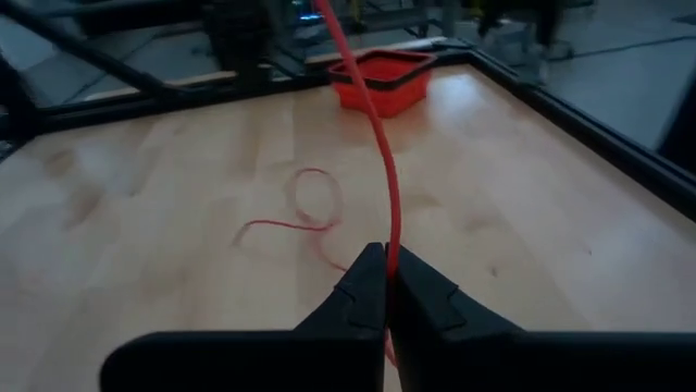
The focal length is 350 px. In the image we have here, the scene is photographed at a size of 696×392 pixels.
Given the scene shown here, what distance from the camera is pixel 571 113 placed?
384 millimetres

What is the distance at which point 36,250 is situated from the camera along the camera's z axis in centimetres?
32.7

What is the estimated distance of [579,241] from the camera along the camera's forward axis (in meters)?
0.262

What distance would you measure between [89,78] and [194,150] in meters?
3.828

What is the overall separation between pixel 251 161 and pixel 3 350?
0.258 m

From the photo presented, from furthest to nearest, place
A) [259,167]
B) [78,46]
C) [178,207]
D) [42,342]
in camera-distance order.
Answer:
1. [78,46]
2. [259,167]
3. [178,207]
4. [42,342]

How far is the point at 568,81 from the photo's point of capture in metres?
2.460

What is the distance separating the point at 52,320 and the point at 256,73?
432mm

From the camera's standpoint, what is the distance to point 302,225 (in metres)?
0.312

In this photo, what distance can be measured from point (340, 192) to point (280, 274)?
11.0 centimetres

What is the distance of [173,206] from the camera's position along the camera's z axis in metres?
0.360

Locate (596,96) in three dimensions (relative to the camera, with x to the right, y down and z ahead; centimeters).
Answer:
(156.3, -64.4, 222.5)

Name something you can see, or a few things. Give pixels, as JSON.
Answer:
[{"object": "thin red wire", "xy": [388, 167]}]

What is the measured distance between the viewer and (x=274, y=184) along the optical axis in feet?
1.216

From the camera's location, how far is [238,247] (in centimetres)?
29.9

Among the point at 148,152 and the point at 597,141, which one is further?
the point at 148,152

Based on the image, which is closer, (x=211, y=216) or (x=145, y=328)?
(x=145, y=328)

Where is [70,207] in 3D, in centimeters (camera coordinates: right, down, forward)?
(-30.6, 1.1, 38.1)
